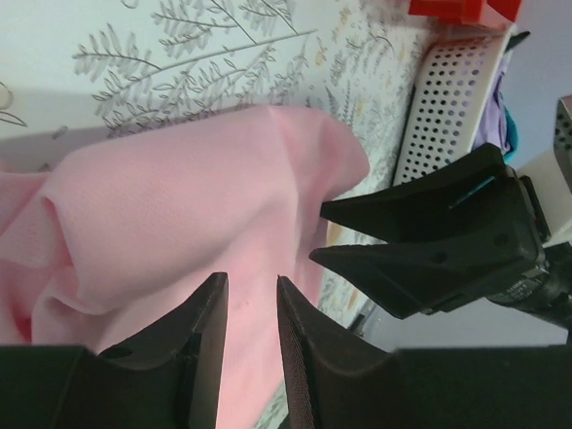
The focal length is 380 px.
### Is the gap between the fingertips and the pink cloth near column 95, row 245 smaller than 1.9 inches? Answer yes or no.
no

